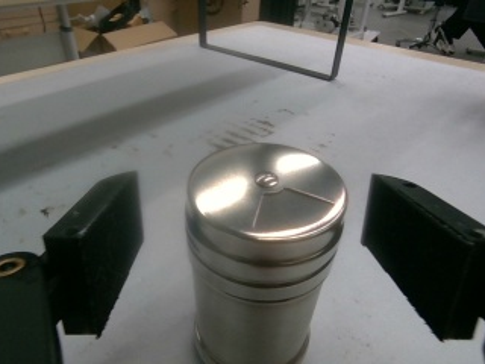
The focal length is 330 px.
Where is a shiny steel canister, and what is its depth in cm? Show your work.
Location: (267, 196)
Edges: (190, 254), (334, 254)
Span in pixels = 334 − 190 = 144 px
Actual span ≈ 3.6 cm
Distance = focal length × actual span ÷ span in pixels = 330 × 3.6 ÷ 144 = 8.2 cm
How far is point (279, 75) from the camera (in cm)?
38.4
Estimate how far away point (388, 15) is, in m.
4.018
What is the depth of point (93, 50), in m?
2.037
